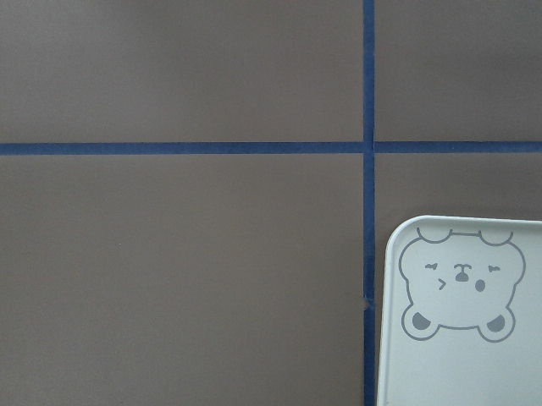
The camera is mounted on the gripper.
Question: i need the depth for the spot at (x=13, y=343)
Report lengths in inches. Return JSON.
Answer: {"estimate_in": 13.2}

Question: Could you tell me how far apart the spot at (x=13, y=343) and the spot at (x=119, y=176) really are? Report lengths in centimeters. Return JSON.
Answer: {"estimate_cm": 17.0}

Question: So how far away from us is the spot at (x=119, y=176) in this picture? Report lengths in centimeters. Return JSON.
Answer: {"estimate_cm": 33.5}

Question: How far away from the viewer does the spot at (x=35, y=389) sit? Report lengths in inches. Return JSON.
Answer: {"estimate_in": 13.2}

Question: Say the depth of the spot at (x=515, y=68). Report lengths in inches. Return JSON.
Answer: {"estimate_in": 13.5}

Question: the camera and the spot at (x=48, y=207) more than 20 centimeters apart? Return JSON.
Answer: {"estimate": true}

